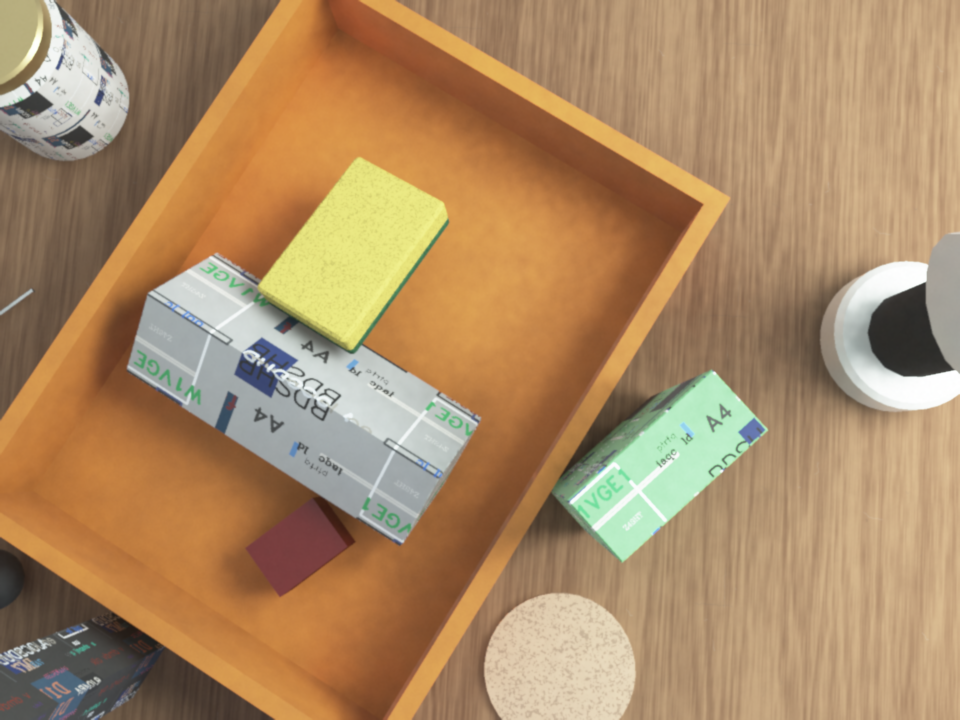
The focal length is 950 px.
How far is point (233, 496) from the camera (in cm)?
63.4
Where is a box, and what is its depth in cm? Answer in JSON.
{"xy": [300, 396], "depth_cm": 54.9}
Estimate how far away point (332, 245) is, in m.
0.577
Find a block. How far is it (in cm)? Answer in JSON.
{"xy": [300, 545], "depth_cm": 59.5}
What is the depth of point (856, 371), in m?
0.600
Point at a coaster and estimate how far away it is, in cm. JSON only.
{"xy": [559, 661], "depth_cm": 61.6}
